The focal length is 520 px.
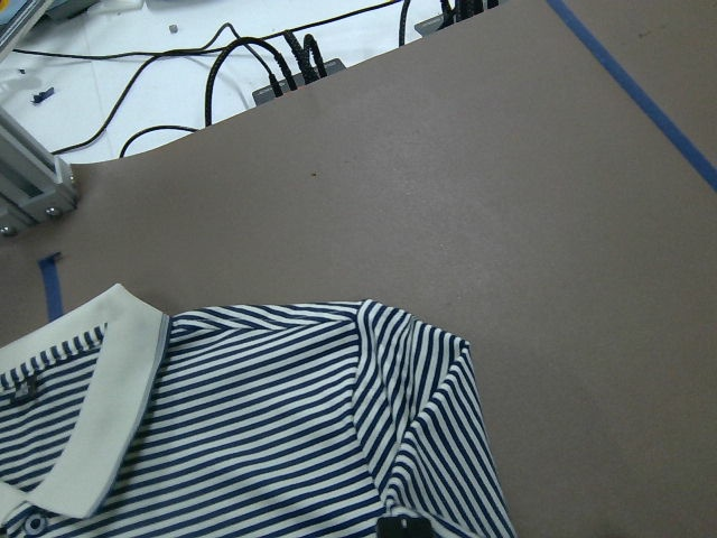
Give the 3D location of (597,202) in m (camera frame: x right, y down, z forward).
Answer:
(0.143, -0.039, 0.311)

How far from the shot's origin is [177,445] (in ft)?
0.915

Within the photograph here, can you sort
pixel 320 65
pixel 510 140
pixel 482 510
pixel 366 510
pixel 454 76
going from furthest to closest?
pixel 320 65 → pixel 454 76 → pixel 510 140 → pixel 366 510 → pixel 482 510

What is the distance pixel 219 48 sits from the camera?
1.846 feet

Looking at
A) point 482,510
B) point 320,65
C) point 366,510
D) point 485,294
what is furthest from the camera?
point 320,65

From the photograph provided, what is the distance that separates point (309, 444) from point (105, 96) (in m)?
0.477

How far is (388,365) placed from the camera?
10.74 inches

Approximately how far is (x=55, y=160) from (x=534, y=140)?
318 millimetres

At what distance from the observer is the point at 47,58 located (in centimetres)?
60.7

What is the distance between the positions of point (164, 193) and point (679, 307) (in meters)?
0.325

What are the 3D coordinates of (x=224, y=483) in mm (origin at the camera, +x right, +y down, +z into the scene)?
(-70, 112, 267)

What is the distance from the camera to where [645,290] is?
28.3 cm

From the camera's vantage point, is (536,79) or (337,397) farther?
(536,79)

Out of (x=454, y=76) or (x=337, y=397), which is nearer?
(x=337, y=397)

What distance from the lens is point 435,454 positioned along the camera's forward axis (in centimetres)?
21.7

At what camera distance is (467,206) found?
0.321 m

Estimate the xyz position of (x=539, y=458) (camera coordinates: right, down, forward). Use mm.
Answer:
(88, 94, 255)

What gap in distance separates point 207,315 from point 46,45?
0.514 m

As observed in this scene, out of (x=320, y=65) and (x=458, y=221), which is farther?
(x=320, y=65)

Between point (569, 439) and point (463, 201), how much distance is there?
0.149 m

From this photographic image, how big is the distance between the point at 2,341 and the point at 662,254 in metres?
0.400

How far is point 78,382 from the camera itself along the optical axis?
302mm

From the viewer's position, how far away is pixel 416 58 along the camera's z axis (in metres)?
0.380
